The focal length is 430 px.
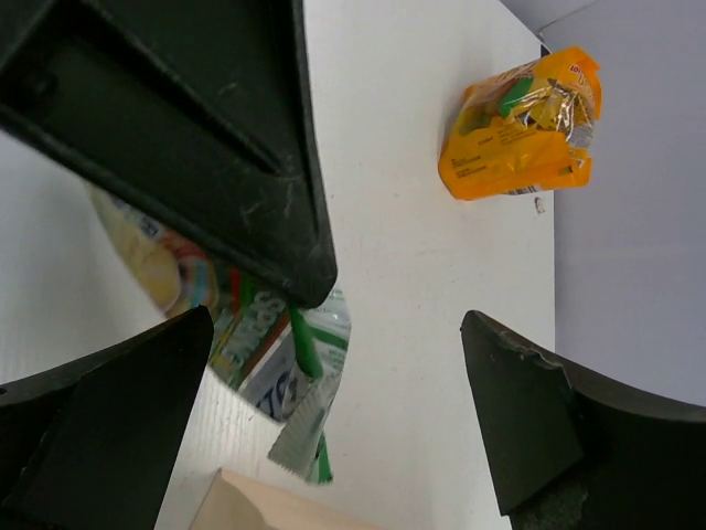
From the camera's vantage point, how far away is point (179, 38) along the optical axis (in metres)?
0.08

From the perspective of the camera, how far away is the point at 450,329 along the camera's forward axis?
47.0 centimetres

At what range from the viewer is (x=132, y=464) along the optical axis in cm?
9.8

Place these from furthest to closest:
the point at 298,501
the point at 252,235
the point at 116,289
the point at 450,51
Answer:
the point at 450,51, the point at 298,501, the point at 116,289, the point at 252,235

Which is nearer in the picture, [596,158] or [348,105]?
[348,105]

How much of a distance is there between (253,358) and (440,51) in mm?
461

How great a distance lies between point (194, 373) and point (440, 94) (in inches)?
17.37

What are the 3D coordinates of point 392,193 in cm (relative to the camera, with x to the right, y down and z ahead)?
(3.8, -7.5, 42.0)

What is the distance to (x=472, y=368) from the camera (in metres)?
0.14

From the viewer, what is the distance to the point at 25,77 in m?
0.07

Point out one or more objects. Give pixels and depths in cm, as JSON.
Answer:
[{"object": "green packet", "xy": [281, 359], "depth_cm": 13.3}]

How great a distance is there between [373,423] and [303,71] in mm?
344

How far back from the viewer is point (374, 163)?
406 mm

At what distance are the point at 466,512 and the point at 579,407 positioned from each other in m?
0.47

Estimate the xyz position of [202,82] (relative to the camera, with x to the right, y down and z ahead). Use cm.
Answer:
(-3.0, -3.7, 8.4)

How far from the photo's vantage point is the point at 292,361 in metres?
0.13

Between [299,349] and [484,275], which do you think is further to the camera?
[484,275]

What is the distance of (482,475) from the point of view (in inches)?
19.50
